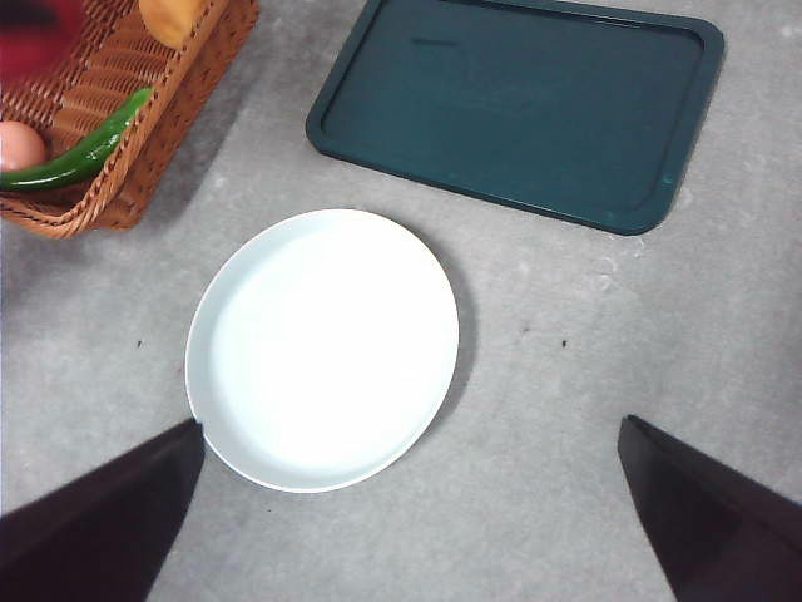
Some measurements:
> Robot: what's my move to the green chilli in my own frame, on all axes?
Left by 24.4 centimeters, then up by 2.1 centimeters, then forward by 32.3 centimeters
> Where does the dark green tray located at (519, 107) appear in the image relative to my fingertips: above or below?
Above
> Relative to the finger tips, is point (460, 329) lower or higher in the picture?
Higher
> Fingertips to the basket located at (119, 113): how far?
40.5 centimeters
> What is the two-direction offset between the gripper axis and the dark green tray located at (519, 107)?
Right by 7.7 centimeters, then up by 5.4 centimeters
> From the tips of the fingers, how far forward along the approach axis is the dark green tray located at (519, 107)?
32.3 centimeters
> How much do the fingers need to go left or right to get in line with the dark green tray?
Right by 7.7 centimeters
